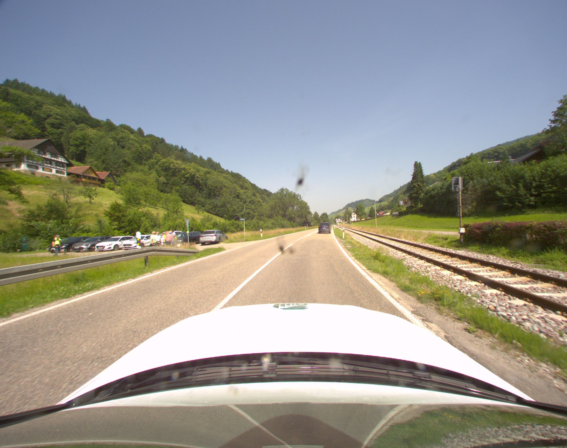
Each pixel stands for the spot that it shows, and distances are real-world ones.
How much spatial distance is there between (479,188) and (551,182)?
9448 mm

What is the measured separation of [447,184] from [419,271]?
6287 centimetres

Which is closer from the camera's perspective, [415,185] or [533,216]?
[533,216]

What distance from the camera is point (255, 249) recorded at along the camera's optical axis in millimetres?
13471

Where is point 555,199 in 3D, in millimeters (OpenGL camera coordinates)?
(43850, 3726, -34716)

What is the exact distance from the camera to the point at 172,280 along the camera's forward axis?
6.03m

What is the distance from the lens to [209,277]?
20.9 ft

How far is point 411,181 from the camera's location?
7896cm

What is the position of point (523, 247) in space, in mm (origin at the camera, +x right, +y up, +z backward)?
(9929, -1048, -8917)

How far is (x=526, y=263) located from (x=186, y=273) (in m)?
11.7

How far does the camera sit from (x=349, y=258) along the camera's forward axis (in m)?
9.50

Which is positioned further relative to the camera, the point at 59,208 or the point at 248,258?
the point at 59,208

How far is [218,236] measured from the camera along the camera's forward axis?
2181 cm

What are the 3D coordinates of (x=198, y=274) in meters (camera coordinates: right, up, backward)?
(-2.83, -1.63, -6.75)

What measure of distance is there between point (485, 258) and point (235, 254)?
11.0 meters

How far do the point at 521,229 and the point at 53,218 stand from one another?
184ft

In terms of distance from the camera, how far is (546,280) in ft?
17.4

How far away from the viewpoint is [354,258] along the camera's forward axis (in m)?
9.34

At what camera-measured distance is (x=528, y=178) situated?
36.9m

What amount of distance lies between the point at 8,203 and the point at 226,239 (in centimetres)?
5689

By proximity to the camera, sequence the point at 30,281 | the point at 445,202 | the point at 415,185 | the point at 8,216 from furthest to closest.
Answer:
the point at 415,185 → the point at 445,202 → the point at 8,216 → the point at 30,281

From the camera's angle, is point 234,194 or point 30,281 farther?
point 234,194

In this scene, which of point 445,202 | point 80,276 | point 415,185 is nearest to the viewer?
point 80,276
